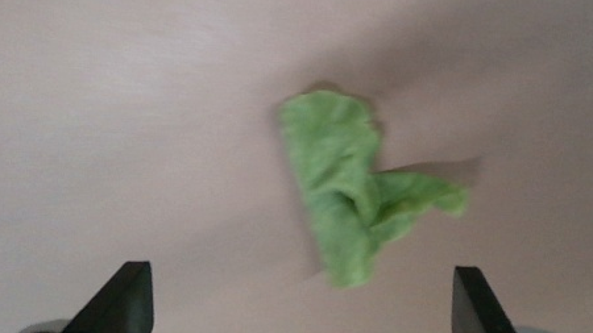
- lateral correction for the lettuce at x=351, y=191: right
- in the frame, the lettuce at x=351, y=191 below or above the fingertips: above
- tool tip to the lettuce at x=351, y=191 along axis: 11 centimeters
